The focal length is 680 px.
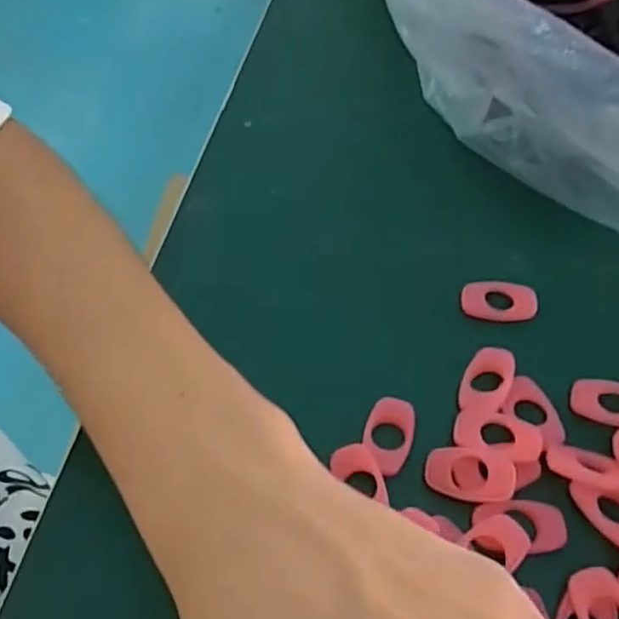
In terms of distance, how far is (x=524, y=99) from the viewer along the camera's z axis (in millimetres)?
326

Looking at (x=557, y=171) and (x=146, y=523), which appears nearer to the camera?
(x=146, y=523)

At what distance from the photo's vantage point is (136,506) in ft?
0.60

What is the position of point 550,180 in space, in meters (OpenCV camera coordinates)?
(0.119, -0.063, 0.342)

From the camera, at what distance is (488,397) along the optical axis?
274 millimetres

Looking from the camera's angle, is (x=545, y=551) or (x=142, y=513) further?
(x=545, y=551)

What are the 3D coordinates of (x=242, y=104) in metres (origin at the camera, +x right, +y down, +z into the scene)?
(-0.039, -0.118, 0.393)

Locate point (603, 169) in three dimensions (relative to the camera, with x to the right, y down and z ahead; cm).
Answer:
(13.0, -6.2, 30.7)

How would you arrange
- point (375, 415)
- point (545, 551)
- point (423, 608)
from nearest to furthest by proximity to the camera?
point (423, 608)
point (545, 551)
point (375, 415)

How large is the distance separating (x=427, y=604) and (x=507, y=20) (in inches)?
9.54

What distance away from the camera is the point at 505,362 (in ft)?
0.92

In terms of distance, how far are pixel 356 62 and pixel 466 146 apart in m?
0.08

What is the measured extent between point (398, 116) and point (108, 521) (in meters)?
0.28

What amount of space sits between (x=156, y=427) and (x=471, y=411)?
13.8cm

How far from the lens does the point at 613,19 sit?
1.146ft

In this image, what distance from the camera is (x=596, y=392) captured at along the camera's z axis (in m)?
0.28

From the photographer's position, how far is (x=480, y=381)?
0.934ft

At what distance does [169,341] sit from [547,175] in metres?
0.22

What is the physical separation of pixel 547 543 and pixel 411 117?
0.839 feet

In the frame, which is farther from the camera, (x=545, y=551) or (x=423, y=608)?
(x=545, y=551)

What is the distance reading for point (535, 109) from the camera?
1.075ft

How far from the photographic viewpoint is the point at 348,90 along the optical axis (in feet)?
1.32

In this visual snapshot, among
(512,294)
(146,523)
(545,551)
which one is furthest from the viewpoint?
(512,294)
